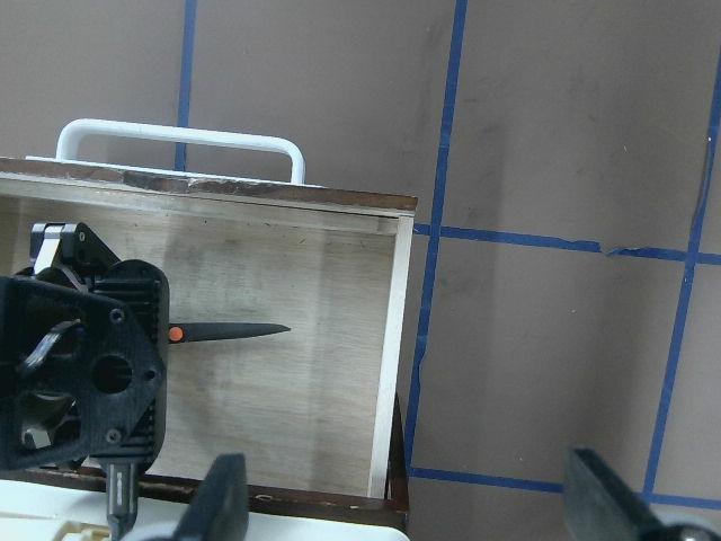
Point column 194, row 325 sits 0.37 m from the camera.
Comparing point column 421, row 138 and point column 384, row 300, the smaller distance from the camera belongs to point column 384, row 300.
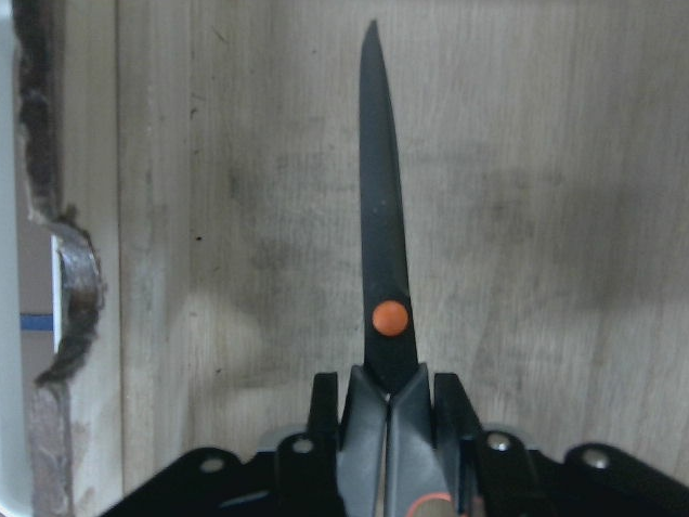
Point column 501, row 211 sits 0.18 m from the camera.
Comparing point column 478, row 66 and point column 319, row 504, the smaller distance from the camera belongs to point column 319, row 504.
